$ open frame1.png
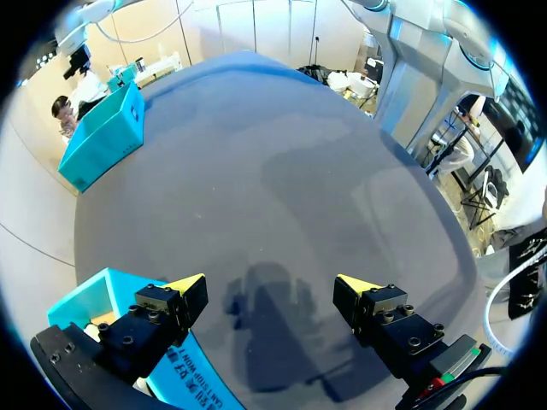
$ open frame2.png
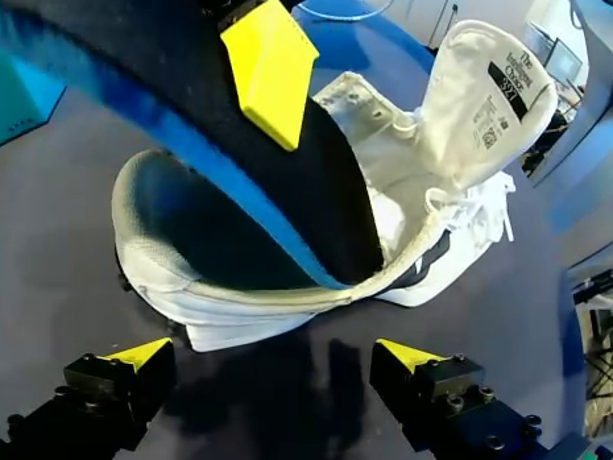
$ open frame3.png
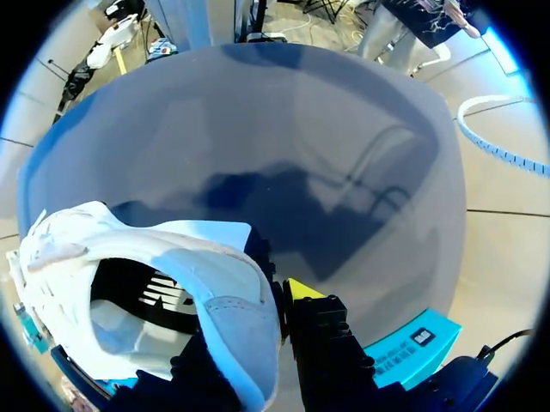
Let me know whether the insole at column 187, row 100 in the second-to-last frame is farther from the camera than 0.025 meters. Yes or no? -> yes
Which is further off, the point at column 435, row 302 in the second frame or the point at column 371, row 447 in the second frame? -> Probably the point at column 435, row 302 in the second frame.
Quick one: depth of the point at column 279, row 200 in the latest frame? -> Maybe 0.240 meters.
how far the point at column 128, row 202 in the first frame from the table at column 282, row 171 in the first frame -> Somewhere around 0.363 meters.
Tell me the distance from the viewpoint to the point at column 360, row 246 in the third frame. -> It's 0.263 meters away.
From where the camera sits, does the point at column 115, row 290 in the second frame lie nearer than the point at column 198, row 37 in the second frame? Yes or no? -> no
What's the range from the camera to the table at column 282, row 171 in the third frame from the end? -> 0.350 meters.
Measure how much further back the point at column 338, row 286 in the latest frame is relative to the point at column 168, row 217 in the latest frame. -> 0.041 meters farther.
